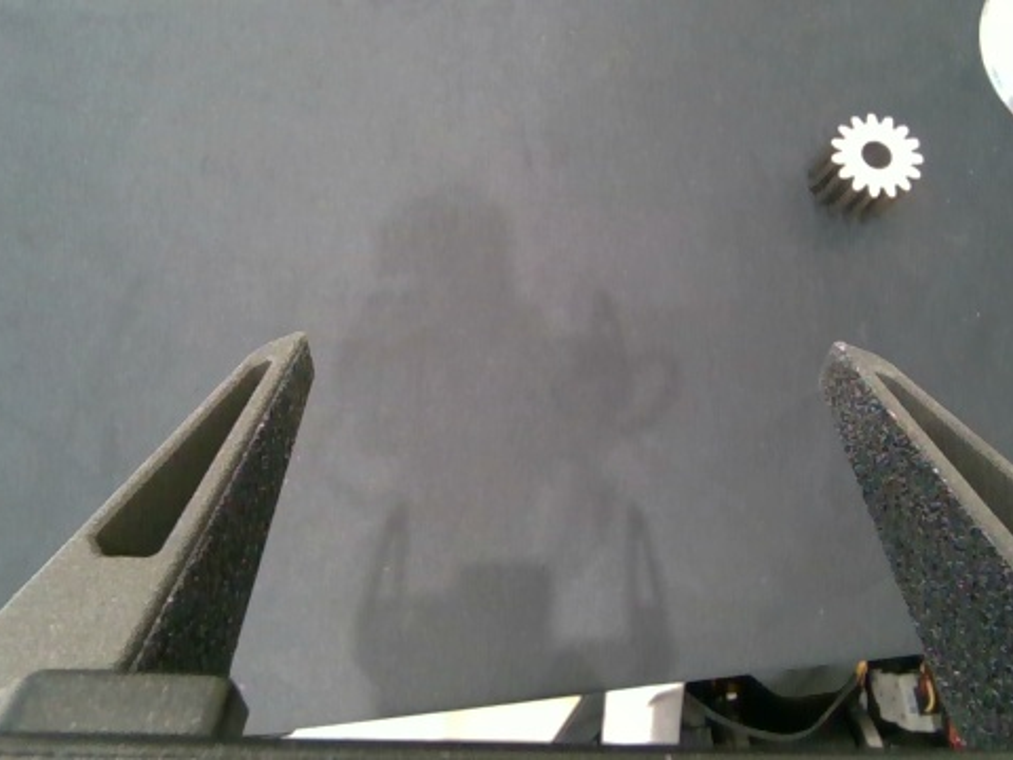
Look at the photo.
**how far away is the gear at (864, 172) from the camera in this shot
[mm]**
~315 mm

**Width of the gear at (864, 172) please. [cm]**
~4.0 cm

